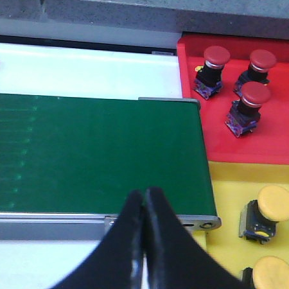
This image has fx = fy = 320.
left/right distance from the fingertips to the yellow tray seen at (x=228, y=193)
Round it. 10 cm to the right
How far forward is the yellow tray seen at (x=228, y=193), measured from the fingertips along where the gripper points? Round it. 25 cm
